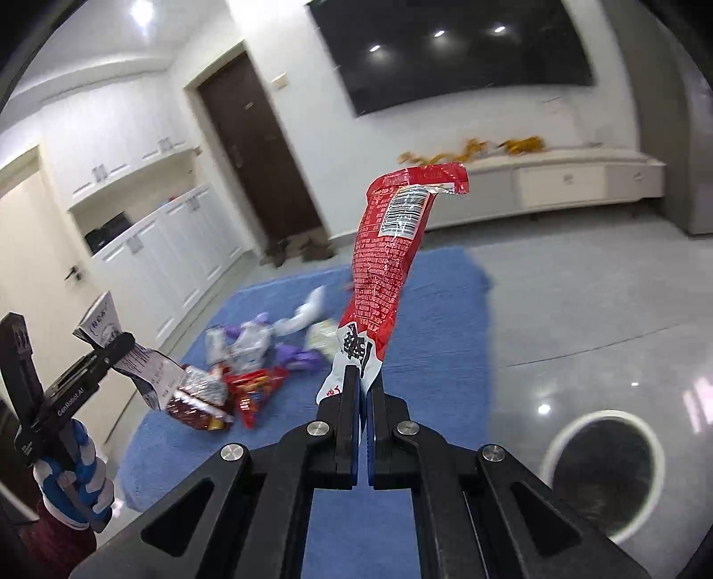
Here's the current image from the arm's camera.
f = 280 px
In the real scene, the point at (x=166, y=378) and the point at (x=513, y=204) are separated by 60.6 inches, point to point.
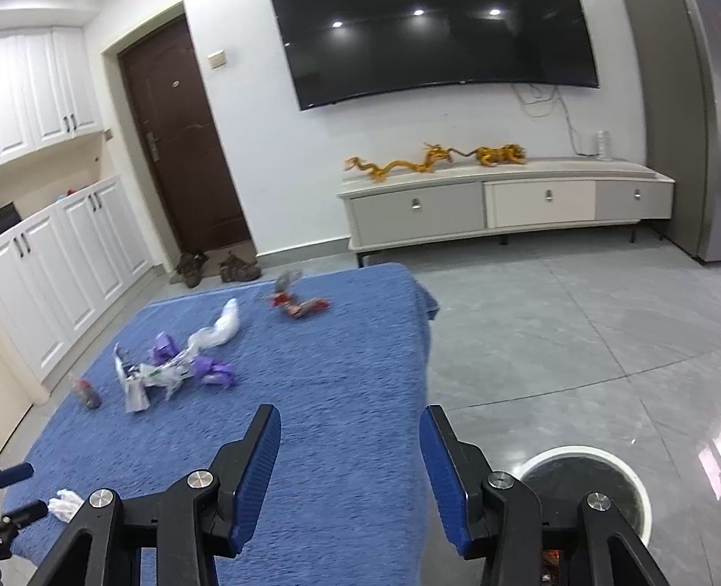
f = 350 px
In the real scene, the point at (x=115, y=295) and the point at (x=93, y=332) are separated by 13.8 inches, point to point.
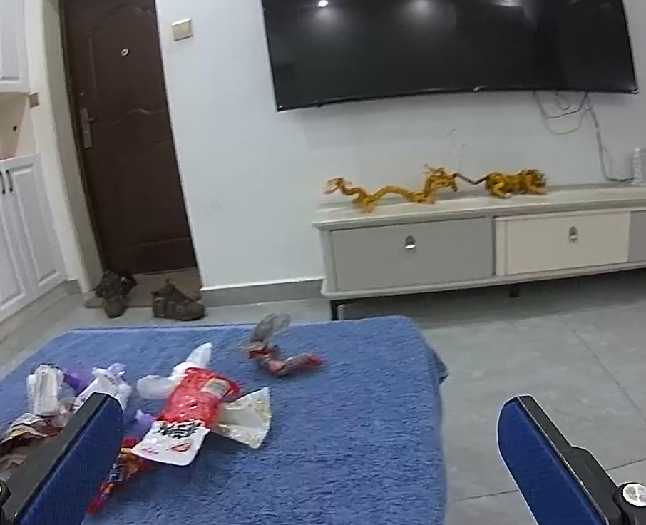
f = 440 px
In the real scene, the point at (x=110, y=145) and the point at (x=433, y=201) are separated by 78.5 inches, point to point.
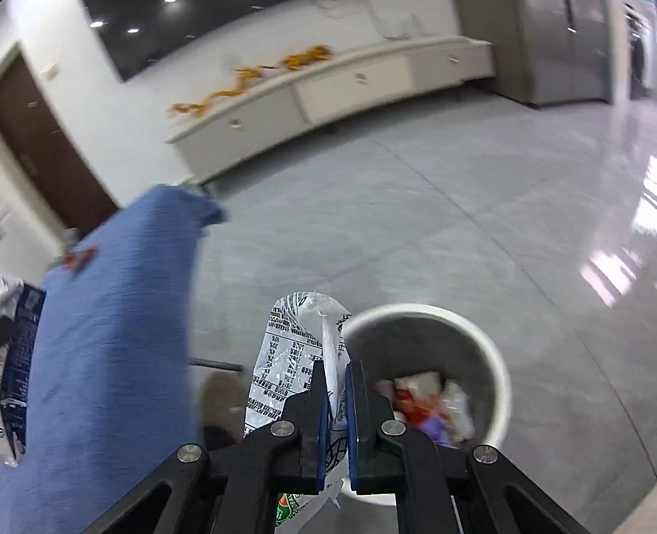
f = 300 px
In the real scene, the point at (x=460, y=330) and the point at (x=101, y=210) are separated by 110.2 inches, point to point.
